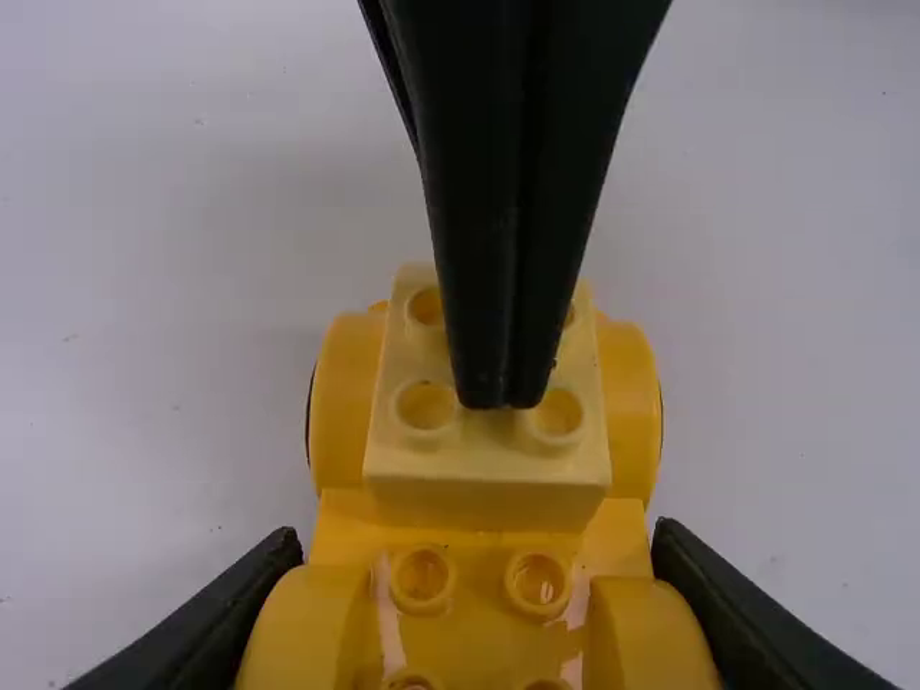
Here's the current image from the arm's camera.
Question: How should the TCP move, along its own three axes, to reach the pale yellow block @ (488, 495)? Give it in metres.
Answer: Right by 0.002 m, up by 0.021 m, back by 0.009 m.

